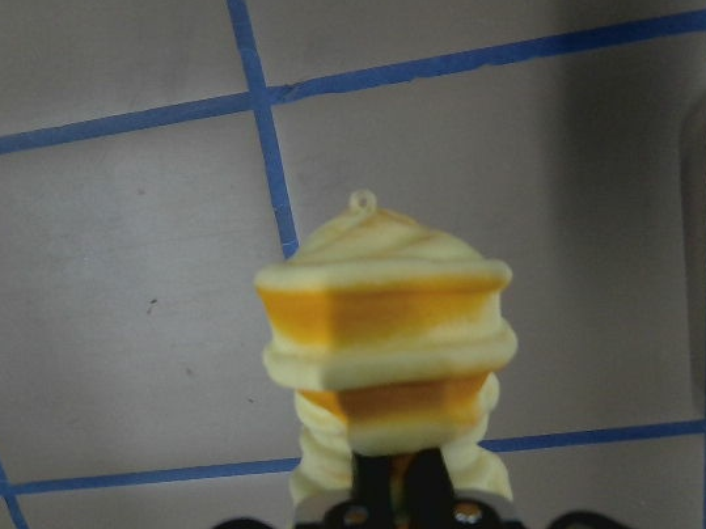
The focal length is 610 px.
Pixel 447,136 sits 33.0 cm from the camera.
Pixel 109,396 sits 40.8 cm from the camera.
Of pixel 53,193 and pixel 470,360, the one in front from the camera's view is pixel 470,360.
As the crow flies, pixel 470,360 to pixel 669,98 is 25.3 cm.
